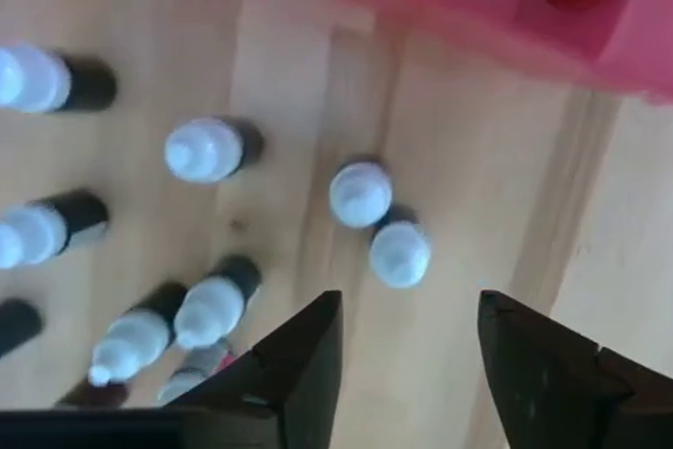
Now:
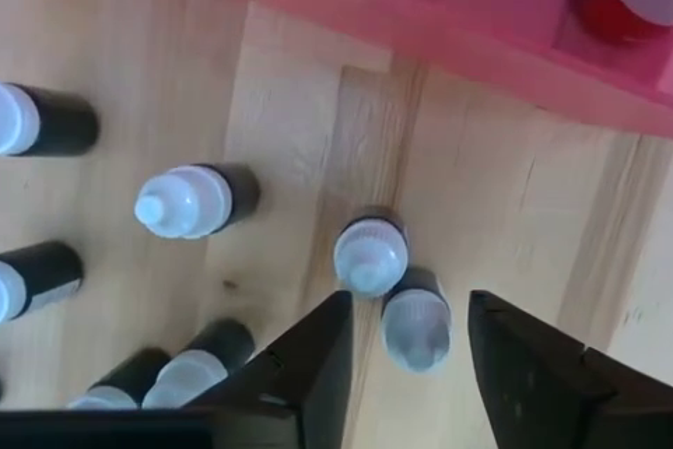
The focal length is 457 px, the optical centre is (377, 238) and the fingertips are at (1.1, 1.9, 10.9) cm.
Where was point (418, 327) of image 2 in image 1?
[402, 250]
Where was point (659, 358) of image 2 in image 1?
[607, 283]
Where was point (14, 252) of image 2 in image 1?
[51, 198]
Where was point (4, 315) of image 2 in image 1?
[52, 250]
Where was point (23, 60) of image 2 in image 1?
[43, 24]
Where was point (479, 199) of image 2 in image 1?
[455, 145]
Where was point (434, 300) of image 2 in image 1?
[416, 230]
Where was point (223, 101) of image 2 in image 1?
[227, 61]
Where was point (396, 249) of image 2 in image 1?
[382, 190]
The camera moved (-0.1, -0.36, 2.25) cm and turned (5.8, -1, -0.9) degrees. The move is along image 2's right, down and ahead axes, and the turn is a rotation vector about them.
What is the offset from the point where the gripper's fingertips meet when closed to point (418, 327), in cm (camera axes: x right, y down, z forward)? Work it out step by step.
Same point in image 1: (402, 250)
Lens distortion: small
Corrected for the turn = (402, 250) rotated by (-5.8, 1, 0.9) degrees = (410, 297)
Parallax in y = 297 − 327 = -30 px
Pixels from centre = 297 − 238 = 59 px
Depth = (focal length × move down − pixels from centre × move ahead) / parallax = (457 × (-0.36) − 59 × 2.25) / (-30) = (-164.52 − 132.75) / (-30) = -297.27 / (-30) = 9.9 cm
Right of the camera = (x − centre x) × depth / focal length = (418 − 377) × 9.9 / 457 = 0.9 cm
Down from the camera = (y − centre y) × depth / focal length = (327 − 238) × 9.9 / 457 = 1.9 cm
From the fingertips = (right, down, depth) − fingertips = (0.9, 1.9, 9.9) − (1.1, 1.9, 10.9) = (-0.2, 0.0, -1.0) cm
Would closing now pinch that exact spot? yes
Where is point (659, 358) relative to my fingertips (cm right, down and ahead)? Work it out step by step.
Same point in image 1: (607, 283)
Lens distortion: small
Corrected for the turn = (607, 283) rotated by (-5.8, 1, 0.9) degrees = (620, 335)
Parallax in x = 620 − 659 = -39 px
Pixels from centre = 620 − 377 = 243 px
Depth = (focal length × move right − pixels from centre × move ahead) / parallax = (457 × (-0.1) − 243 × 2.25) / (-39) = (-45.7 − 546.75) / (-39) = -592.45 / (-39) = 15.2 cm
Right of the camera ≈ 9.5 cm
Down from the camera ≈ 4.1 cm
From the fingertips = (right, down, depth) − fingertips = (9.5, 4.1, 15.2) − (1.1, 1.9, 10.9) = (8.4, 2.2, 4.3) cm
Would closing now pinch that exact spot? no
